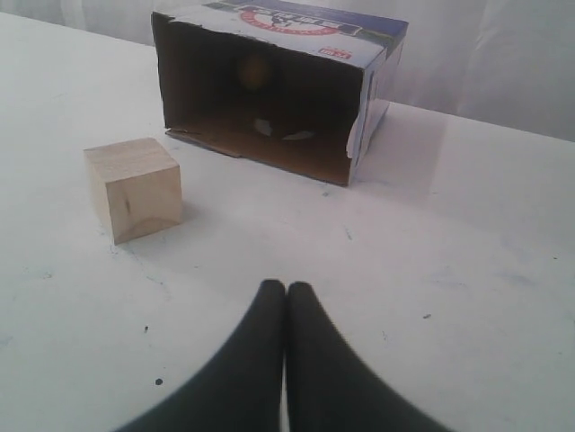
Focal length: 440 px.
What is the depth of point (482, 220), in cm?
45.6
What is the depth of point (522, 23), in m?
0.654
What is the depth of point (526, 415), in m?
0.282
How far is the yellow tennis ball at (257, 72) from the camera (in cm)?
65.3
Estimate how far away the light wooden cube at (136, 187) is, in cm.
38.9
